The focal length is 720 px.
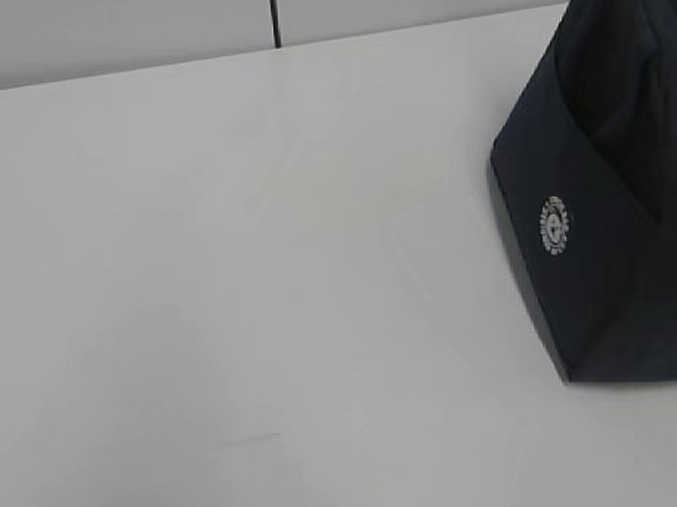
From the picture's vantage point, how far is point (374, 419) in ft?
1.358

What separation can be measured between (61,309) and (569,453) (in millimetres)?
323

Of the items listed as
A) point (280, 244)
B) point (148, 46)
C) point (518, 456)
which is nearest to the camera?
point (518, 456)

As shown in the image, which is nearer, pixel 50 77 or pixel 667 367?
pixel 667 367

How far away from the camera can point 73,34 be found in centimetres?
65.3

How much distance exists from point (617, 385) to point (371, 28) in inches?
17.34

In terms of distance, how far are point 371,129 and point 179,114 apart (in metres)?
0.172

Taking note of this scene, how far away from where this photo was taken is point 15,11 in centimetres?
62.7

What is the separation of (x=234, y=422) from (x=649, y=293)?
232mm

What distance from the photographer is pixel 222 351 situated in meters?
0.453

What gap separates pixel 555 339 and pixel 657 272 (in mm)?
93

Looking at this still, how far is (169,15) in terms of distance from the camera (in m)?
0.659

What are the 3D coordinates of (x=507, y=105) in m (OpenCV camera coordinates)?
(0.146, -0.127, 0.616)

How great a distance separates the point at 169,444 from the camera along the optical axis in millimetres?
411

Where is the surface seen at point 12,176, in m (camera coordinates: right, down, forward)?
(-0.260, -0.062, 0.586)

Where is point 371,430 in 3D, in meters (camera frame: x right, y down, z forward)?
(0.018, 0.097, 0.409)

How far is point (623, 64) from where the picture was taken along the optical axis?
365 mm

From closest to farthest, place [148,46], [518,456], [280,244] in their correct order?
[518,456], [280,244], [148,46]

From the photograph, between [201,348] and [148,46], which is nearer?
[201,348]

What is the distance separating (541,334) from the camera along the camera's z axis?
44.7 centimetres

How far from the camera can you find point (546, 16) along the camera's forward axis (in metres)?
0.721

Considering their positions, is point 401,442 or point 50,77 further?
point 50,77

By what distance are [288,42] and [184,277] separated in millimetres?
311
